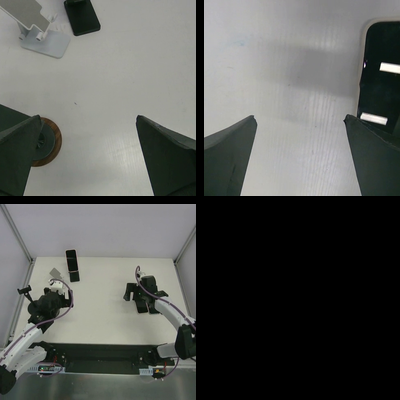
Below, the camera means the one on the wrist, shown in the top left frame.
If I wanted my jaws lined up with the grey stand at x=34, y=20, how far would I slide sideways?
11 centimetres to the left
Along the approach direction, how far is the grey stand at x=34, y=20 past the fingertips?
24 centimetres
